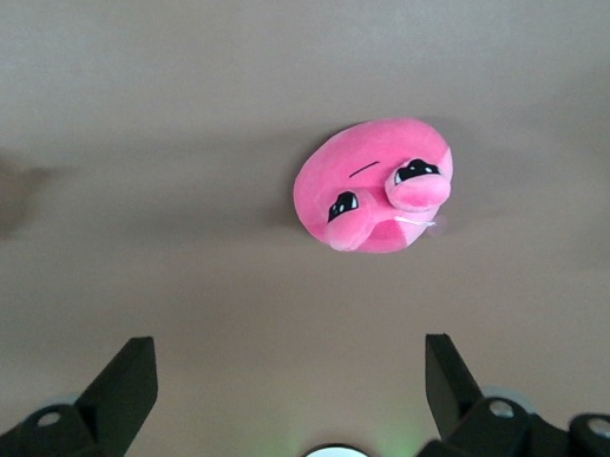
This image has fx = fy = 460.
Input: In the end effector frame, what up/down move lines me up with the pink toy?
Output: Up 0.014 m
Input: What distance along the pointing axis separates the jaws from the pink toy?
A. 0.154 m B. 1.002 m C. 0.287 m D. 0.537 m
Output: C
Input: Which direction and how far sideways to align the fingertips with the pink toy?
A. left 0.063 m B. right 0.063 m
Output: B
